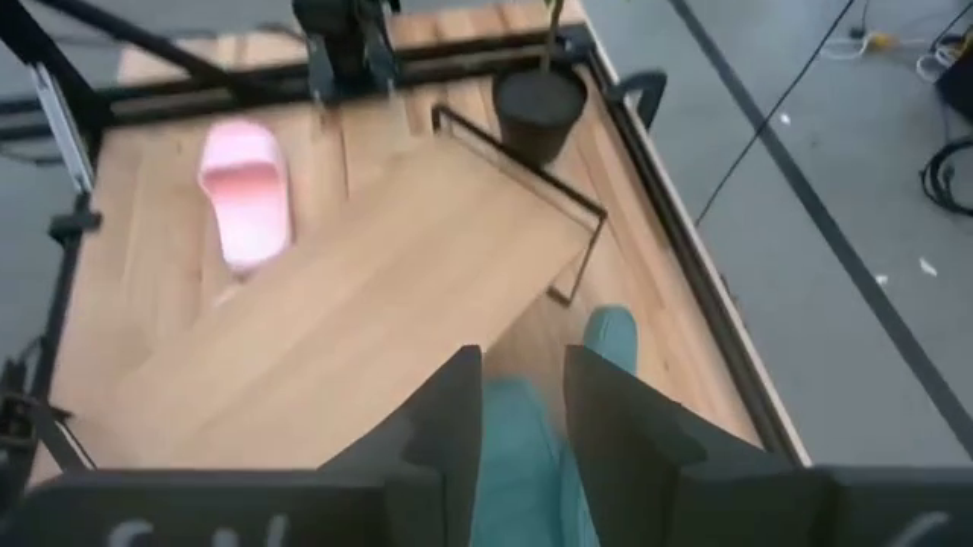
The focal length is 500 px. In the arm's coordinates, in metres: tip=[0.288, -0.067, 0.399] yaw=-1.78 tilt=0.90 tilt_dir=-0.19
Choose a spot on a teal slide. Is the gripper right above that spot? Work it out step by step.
Teal slide: at (523, 447)
Spot straight below the gripper: (503, 515)
Gap right in the image: about 0.018 m
Gap up in the image: about 0.054 m
Image right, in the arm's axes = (cos(yaw), sin(yaw)) = (cos(-1.78), sin(-1.78)) = (-0.208, -0.978)
Image up, in the arm's axes = (-sin(yaw), cos(yaw)) = (0.978, -0.208)
Move = gap right * image right + gap up * image up = 0.018 * (-0.208, -0.978) + 0.054 * (0.978, -0.208) = (0.049, -0.029) m
Target = tip + move = (0.288, -0.067) + (0.049, -0.029) = (0.337, -0.096) m
Length of the move = sqrt(0.049^2 + (-0.029)^2) = 0.057 m
Lined up (within 0.02 m)? 0.057 >= 0.02, so no
